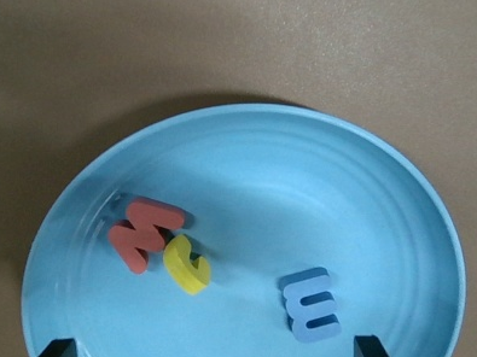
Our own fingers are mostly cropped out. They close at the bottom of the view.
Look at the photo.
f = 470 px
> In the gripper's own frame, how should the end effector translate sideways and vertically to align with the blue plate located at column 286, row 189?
right: 29 mm, then up: 47 mm
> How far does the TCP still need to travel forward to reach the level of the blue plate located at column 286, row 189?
51 mm
